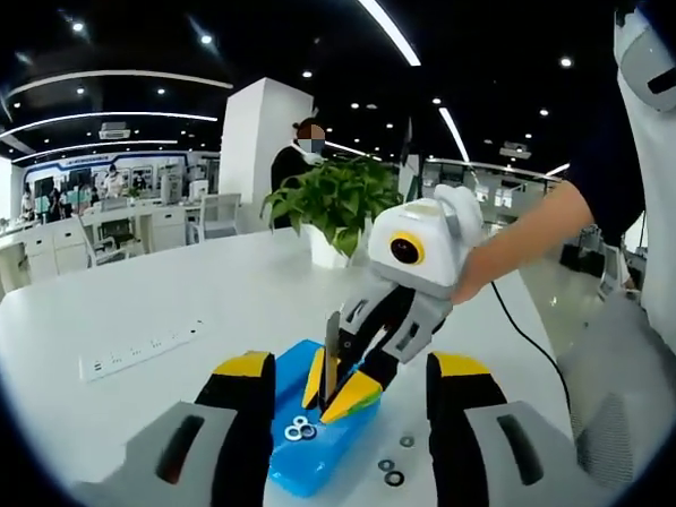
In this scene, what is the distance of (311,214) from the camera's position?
23.55 inches

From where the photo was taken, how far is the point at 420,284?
17.8 centimetres

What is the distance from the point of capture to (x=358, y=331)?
179 mm

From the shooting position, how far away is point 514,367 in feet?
0.902

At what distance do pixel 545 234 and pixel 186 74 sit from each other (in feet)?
14.131

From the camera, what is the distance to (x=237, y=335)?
0.358 m

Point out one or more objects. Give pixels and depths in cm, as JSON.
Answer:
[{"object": "potted plant", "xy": [338, 202], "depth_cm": 58.6}]

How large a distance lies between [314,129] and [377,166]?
39.38 inches

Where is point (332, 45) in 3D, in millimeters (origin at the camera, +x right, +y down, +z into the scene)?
(-108, -2556, 2119)

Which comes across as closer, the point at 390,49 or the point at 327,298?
the point at 327,298

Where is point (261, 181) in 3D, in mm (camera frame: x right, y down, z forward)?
(-1035, -952, 2978)

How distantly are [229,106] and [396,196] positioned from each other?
3815 mm

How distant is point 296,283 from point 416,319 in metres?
0.450

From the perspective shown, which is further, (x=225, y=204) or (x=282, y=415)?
(x=225, y=204)

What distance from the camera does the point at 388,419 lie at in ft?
0.725

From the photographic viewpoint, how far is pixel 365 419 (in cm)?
20.2

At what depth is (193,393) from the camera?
8.70 inches
